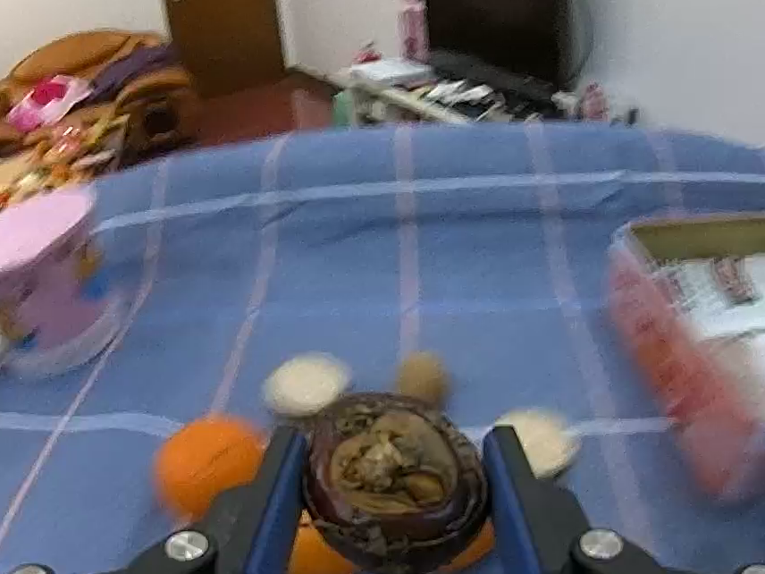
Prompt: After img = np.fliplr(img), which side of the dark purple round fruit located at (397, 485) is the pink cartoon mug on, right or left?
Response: Right

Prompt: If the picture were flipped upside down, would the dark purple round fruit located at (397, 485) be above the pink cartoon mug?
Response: Yes

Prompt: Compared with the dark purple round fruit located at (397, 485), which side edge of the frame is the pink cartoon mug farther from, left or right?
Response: Right

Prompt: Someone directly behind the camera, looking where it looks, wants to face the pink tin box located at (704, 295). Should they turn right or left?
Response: Right

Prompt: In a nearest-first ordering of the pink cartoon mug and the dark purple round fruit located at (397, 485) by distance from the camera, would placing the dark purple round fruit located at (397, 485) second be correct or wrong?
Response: Wrong

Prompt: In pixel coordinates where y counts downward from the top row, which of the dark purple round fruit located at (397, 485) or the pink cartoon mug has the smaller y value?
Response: The pink cartoon mug

